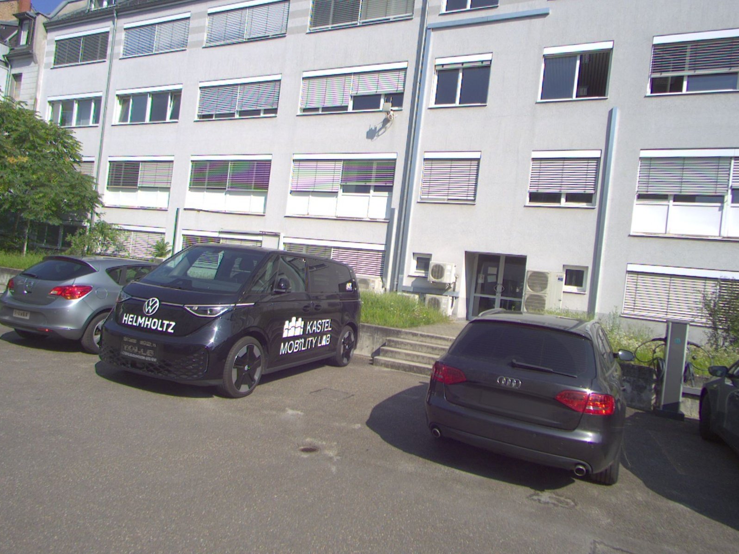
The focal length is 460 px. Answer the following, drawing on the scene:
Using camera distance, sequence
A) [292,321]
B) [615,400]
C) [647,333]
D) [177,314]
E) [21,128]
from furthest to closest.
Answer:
[21,128] → [647,333] → [292,321] → [177,314] → [615,400]

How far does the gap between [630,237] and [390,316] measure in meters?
7.37

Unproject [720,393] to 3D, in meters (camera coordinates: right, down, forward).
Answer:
(4.29, 1.37, 5.51)

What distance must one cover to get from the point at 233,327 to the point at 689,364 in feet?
22.3

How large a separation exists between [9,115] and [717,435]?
995 inches

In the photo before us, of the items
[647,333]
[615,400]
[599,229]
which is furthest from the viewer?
[599,229]

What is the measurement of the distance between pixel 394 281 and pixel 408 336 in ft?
20.2

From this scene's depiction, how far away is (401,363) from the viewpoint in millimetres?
8557

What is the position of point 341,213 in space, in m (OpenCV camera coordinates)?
(-1.02, -2.21, 16.62)

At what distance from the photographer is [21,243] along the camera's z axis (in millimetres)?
19893

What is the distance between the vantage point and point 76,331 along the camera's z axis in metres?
6.62

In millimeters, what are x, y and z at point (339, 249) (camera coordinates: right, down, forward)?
(-1084, -954, 16490)

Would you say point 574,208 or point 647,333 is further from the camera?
point 574,208

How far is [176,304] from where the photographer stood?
536 cm

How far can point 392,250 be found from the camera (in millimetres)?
15527

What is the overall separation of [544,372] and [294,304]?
3663 mm

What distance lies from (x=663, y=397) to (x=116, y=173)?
78.9ft

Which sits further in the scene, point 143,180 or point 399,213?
point 143,180

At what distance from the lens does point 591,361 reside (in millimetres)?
3804

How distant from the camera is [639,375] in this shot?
7.65 m

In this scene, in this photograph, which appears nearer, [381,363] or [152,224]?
[381,363]

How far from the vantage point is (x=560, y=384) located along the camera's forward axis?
365 cm

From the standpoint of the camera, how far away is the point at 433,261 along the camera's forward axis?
14.5 m
